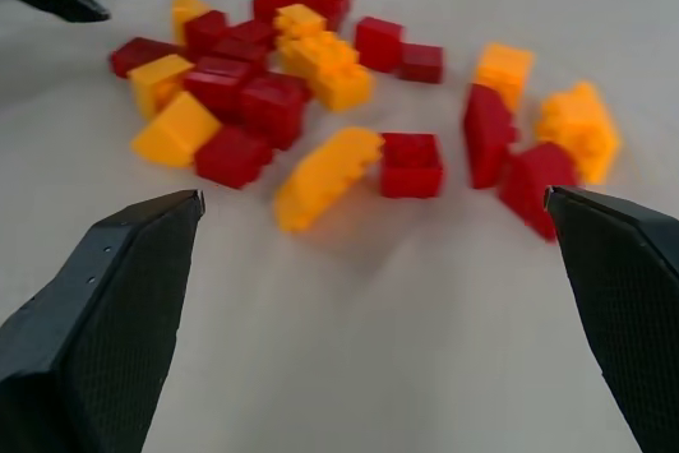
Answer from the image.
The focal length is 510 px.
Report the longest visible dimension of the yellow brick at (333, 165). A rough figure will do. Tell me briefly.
I'd guess 65 mm.
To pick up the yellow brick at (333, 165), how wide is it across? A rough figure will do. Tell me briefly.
About 25 mm.
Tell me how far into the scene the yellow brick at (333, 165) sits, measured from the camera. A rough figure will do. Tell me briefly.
I'd say 241 mm.
